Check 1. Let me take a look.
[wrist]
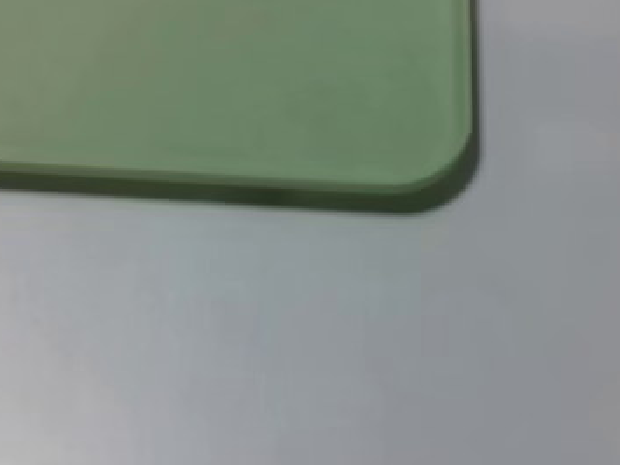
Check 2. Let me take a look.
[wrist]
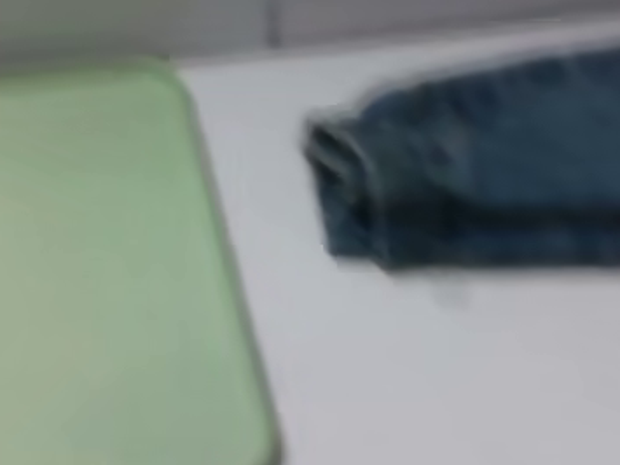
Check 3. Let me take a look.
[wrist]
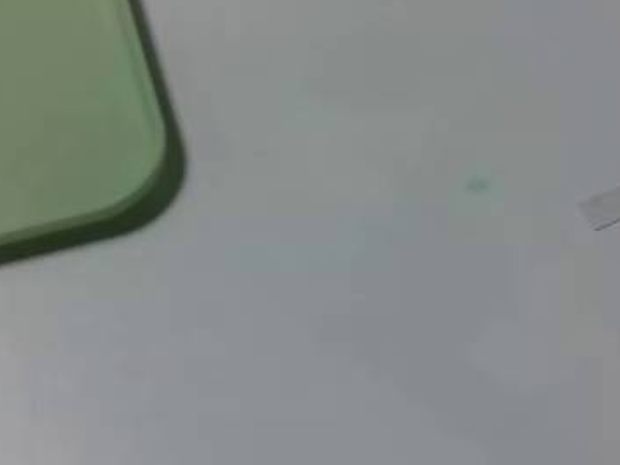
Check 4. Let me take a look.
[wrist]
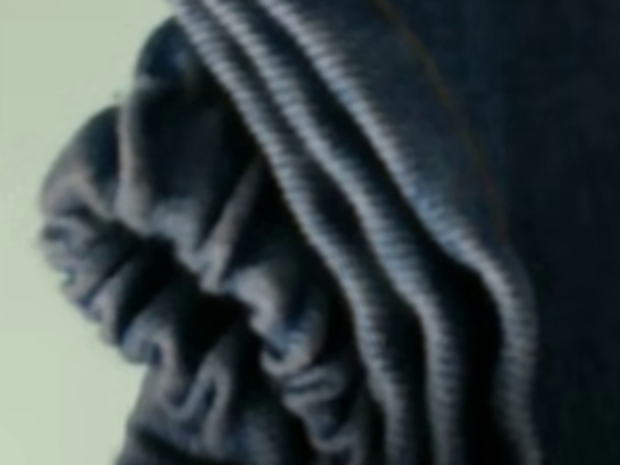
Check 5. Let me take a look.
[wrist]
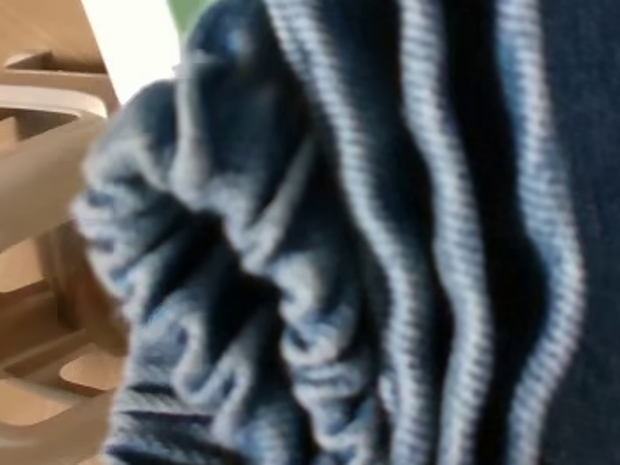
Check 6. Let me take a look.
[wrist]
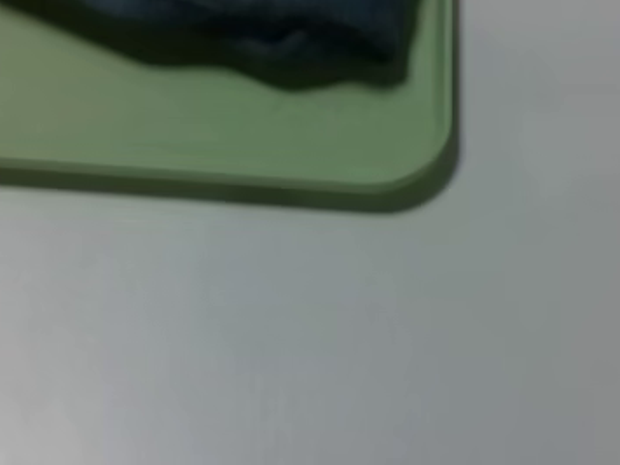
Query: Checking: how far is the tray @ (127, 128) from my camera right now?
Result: Close to 413mm.
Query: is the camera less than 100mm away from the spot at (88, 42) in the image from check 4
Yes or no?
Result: No.
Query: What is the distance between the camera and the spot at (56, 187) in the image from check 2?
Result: Close to 643mm.
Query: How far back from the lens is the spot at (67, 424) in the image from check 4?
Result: Roughly 270mm.
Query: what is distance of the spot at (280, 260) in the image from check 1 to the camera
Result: Around 391mm.
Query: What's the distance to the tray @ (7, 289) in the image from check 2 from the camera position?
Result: Roughly 586mm from the viewpoint.
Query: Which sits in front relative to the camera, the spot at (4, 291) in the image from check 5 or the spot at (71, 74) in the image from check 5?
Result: the spot at (71, 74) in the image from check 5
